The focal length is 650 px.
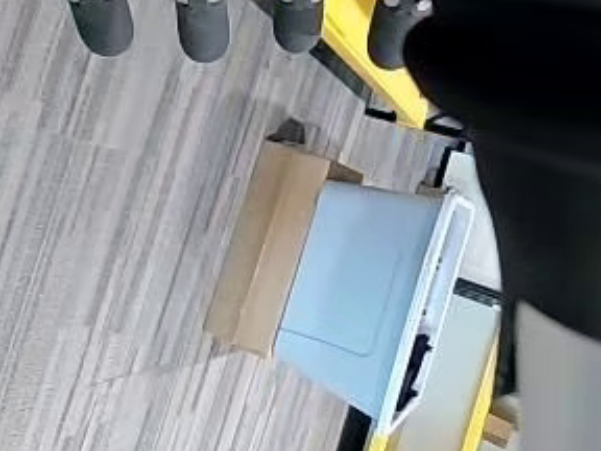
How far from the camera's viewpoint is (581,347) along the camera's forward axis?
0.223ft

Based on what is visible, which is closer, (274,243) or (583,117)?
(583,117)

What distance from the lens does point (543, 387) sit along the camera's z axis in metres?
0.073

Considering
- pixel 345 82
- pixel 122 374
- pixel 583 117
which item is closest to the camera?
pixel 583 117

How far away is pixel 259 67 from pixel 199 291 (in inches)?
15.78

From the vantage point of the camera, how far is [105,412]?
976mm

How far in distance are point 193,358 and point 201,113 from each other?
1.494ft

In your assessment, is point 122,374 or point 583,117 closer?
point 583,117

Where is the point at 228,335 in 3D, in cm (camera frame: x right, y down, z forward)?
(-13.0, 19.4, 117.0)

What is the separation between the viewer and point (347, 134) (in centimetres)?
159.7

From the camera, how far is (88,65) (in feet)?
2.399

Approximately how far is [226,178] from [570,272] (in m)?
1.057

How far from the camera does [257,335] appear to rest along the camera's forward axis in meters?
1.158

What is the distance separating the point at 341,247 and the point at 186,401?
1.318 feet

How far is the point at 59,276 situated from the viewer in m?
0.800

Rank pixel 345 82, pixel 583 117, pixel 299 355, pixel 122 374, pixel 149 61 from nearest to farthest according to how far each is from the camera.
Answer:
pixel 583 117
pixel 149 61
pixel 122 374
pixel 299 355
pixel 345 82

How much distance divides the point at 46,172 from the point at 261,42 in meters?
0.487

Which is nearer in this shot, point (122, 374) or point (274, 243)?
point (122, 374)

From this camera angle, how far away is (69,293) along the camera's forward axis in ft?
2.710

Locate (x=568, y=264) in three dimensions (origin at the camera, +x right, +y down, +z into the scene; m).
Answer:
(0.025, 0.003, 0.065)

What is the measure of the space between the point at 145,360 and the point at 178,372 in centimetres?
12.1

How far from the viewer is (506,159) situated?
6.5 cm

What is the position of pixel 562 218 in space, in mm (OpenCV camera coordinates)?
(24, -1, 62)
